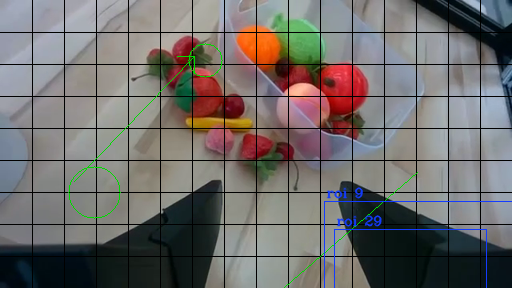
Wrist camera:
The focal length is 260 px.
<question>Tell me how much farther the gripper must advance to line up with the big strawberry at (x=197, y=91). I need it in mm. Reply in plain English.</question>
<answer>Around 136 millimetres forward.</answer>
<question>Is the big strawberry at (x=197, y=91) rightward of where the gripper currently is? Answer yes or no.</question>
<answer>no</answer>
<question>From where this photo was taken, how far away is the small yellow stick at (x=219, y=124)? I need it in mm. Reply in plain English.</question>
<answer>Roughly 245 millimetres.</answer>
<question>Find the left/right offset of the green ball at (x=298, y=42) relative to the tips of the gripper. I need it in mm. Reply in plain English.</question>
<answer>Estimate: 36 millimetres right.</answer>
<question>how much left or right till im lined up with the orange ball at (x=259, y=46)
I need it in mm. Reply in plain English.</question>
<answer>9 millimetres left.</answer>
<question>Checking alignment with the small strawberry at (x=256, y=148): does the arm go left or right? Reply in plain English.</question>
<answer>Looks like left.</answer>
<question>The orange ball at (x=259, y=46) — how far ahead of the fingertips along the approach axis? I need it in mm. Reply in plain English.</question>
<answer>About 204 millimetres.</answer>
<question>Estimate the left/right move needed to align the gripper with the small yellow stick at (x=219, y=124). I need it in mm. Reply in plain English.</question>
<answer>Something like 47 millimetres left.</answer>
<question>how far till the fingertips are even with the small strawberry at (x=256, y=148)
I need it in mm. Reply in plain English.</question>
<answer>126 millimetres from the fingertips.</answer>
